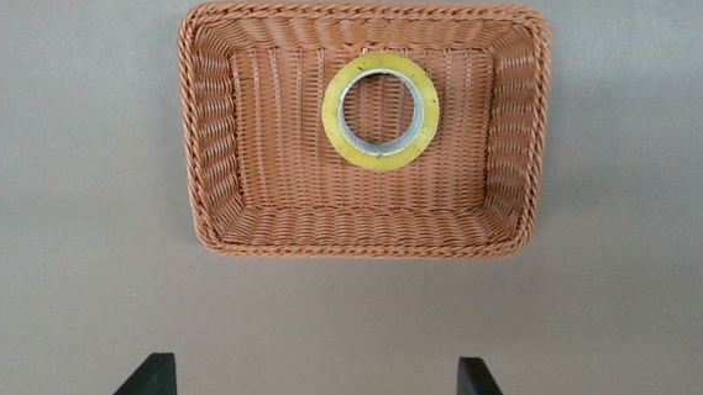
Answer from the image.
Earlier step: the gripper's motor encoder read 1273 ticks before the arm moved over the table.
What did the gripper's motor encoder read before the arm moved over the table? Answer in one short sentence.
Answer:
The encoder read 1273 ticks.
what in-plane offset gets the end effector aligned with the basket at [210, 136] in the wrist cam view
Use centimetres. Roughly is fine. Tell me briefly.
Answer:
Jog 13cm left and 10cm up.
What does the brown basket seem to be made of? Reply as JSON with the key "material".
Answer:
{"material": "woven wicker or rattan-like strands"}
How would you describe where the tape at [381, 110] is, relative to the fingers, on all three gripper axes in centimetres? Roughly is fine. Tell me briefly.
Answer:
4cm right, 13cm up and 36cm forward.
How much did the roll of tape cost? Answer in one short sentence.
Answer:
I can't tell the price of the tape from the photo.
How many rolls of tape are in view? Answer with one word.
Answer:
One
